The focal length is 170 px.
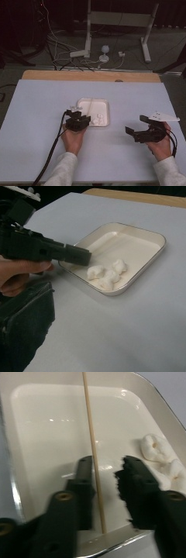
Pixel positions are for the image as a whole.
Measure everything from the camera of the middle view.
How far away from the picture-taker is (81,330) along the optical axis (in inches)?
8.55

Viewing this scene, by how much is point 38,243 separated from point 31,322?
7.28 inches

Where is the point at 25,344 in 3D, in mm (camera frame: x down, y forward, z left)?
(25, 69, 26)

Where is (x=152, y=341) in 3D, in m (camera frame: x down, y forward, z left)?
(0.069, 0.178, -0.067)

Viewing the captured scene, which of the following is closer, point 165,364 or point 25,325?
point 25,325

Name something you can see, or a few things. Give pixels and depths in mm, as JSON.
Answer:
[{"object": "tray", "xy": [156, 244], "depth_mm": 283}]

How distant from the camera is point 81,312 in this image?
0.237 meters

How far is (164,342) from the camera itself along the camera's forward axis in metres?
0.173

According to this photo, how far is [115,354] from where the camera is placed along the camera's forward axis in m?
0.183

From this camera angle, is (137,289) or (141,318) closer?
(141,318)

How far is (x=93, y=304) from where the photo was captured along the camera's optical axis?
0.783 ft

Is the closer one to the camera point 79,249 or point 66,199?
point 79,249

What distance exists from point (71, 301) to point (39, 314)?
179 mm

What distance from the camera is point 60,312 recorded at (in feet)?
0.816

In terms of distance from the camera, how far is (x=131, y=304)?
0.220 m

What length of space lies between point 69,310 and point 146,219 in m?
0.256

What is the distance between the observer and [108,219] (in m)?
0.402

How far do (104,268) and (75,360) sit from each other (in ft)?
0.475
